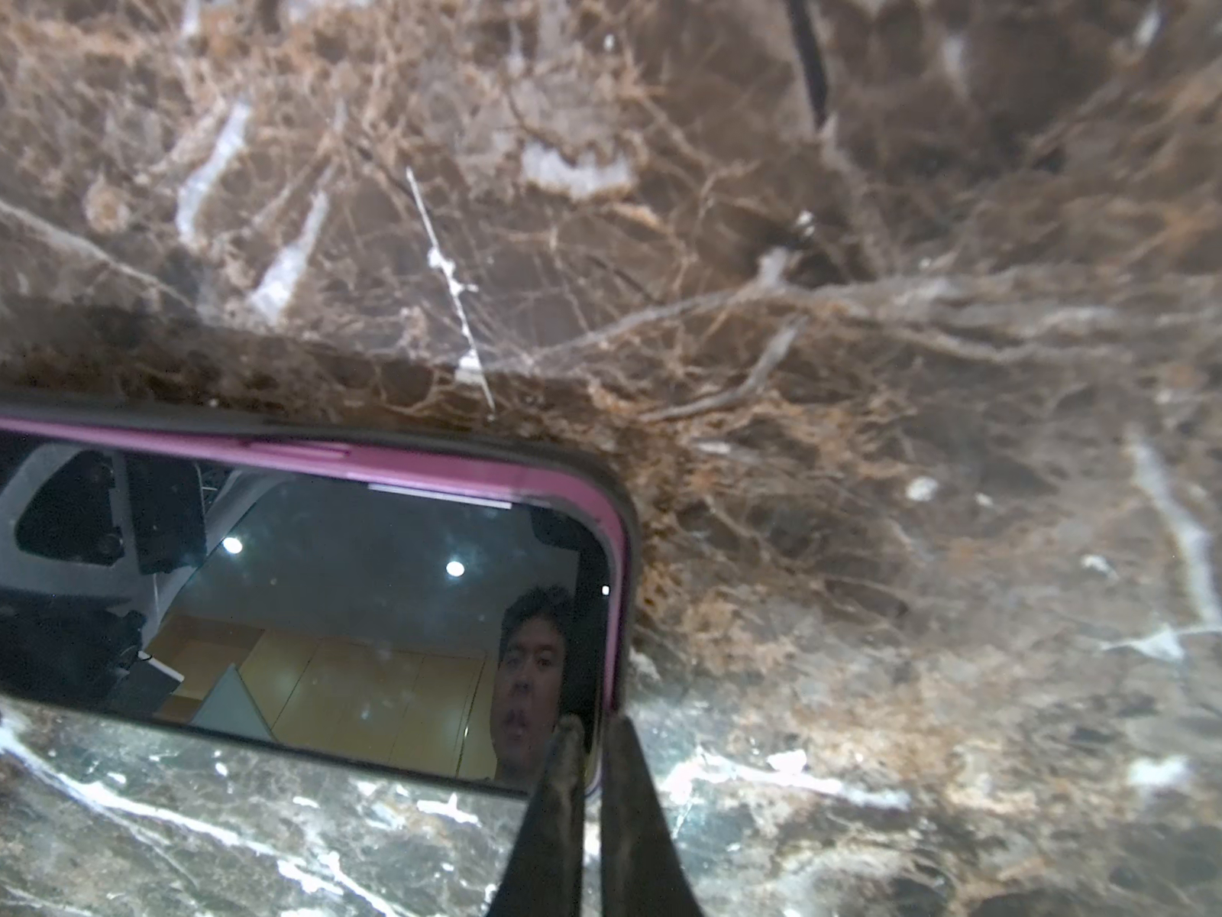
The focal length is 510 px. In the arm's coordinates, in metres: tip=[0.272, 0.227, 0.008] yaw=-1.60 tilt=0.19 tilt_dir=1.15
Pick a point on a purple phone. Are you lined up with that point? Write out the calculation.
Purple phone: at (361, 597)
Where the gripper would land: (597, 696)
Error right in the picture ≈ -0.046 m
Error up in the picture ≈ 0.022 m
Picture right, in the arm's axes = (cos(yaw), sin(yaw)) = (cos(-1.60), sin(-1.60)) = (-0.029, -1.000)
Picture up, in the arm's axes = (-sin(yaw), cos(yaw)) = (1.000, -0.029)
Move = error right · picture right + error up · picture up = -0.046 · (-0.029, -1.000) + 0.022 · (1.000, -0.029) = (0.023, 0.045) m
Target = tip + move = (0.272, 0.227) + (0.023, 0.045) = (0.295, 0.272) m
Distance to move = √(0.023² + 0.045²) = 0.051 m
Lined up (within 0.02 m)? 0.051 ≥ 0.02, so no
